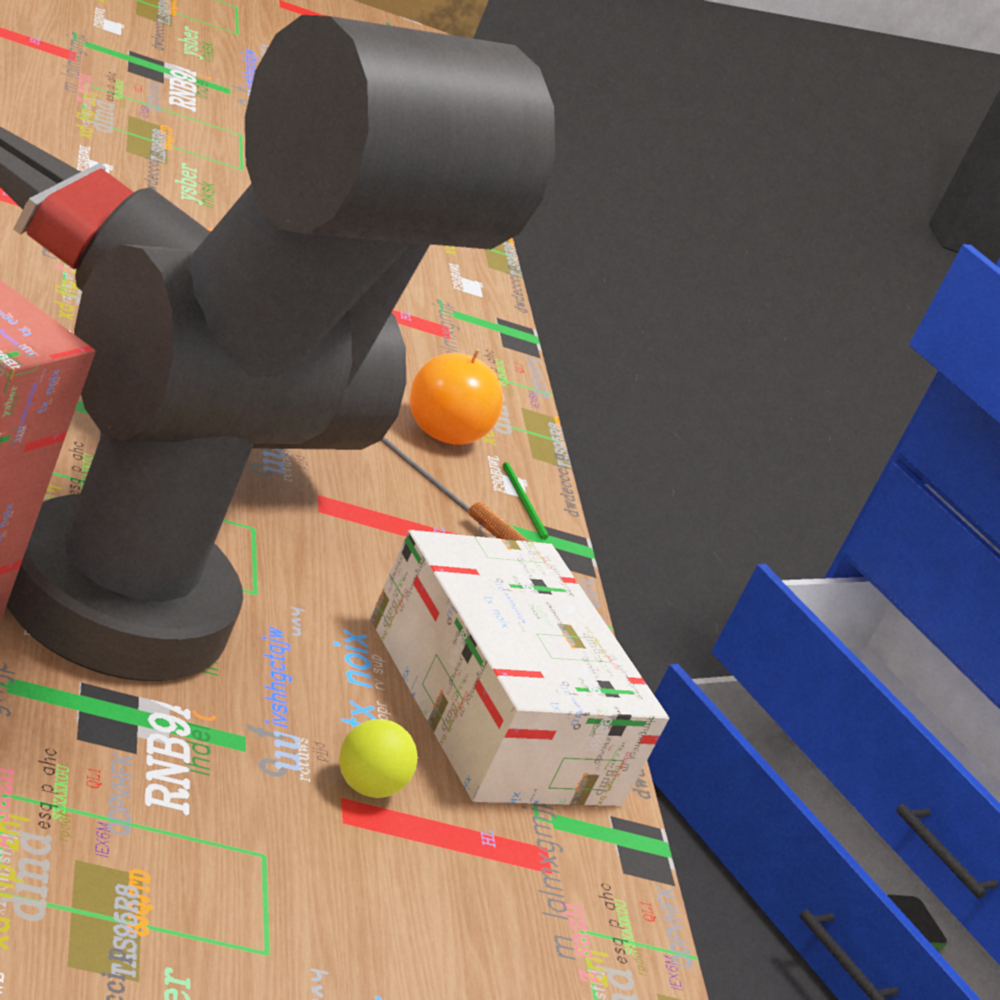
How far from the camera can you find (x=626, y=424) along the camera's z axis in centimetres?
320.9

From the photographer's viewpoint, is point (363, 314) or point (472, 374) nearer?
point (363, 314)

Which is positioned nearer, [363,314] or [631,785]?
[363,314]

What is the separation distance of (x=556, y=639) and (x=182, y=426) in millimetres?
257

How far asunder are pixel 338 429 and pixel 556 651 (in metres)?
0.21

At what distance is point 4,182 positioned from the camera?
4.561 feet

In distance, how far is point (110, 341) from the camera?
115.3 cm

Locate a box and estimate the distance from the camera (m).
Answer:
[516,671], 1.235 m

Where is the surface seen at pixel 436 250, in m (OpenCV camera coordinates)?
(-0.050, -0.195, 1.836)

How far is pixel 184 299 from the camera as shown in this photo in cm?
111.7

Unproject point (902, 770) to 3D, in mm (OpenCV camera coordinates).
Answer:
(390, 262, 2274)

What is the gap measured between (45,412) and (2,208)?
0.52m

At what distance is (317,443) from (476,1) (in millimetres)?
1004

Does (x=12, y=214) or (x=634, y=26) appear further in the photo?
(x=634, y=26)

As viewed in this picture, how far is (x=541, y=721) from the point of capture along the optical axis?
1.22 m

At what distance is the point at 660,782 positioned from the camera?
2.46 meters

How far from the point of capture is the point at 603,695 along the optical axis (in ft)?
4.10

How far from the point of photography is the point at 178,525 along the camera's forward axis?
3.903 feet
